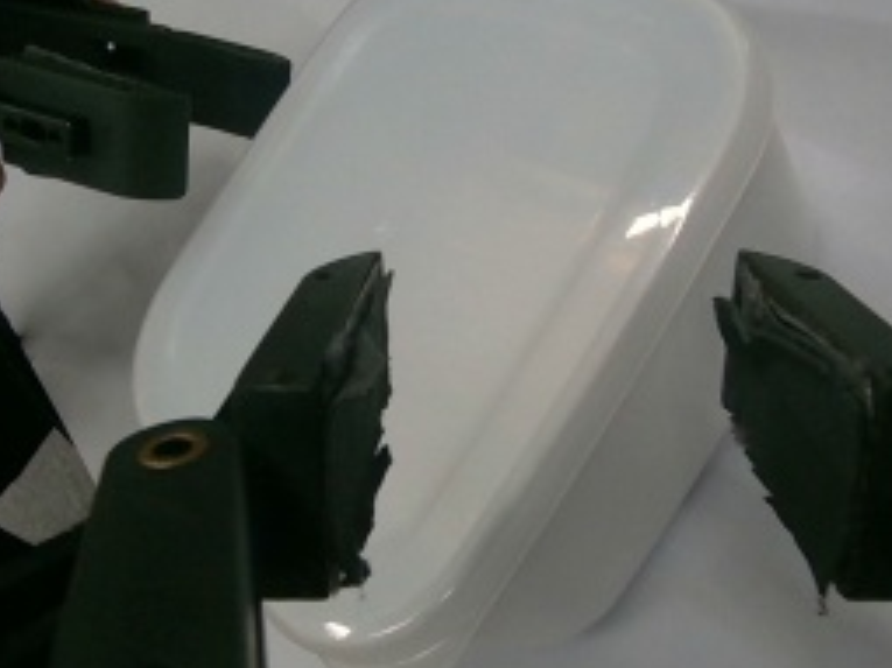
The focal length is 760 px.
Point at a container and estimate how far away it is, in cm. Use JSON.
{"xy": [491, 166], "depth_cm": 13.3}
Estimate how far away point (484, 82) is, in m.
0.142
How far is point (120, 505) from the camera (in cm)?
6.2
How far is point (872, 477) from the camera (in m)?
0.072
